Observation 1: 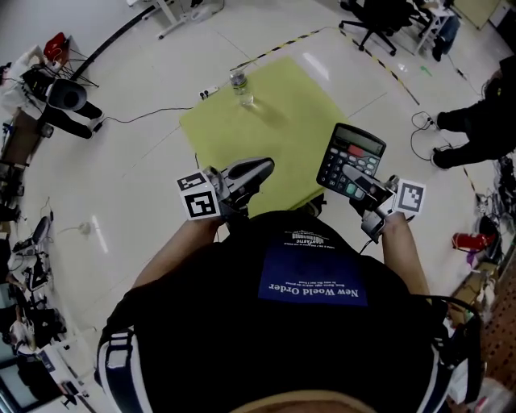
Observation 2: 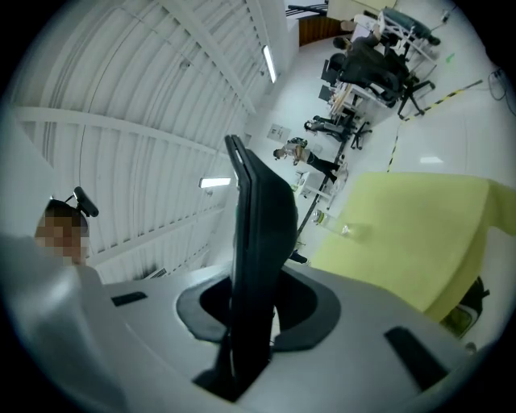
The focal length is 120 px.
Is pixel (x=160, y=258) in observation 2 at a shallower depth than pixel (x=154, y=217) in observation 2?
No
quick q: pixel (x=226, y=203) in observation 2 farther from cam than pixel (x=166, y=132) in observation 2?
Yes
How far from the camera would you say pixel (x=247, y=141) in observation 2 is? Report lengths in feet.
11.3
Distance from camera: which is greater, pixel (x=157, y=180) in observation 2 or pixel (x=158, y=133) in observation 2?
pixel (x=157, y=180) in observation 2
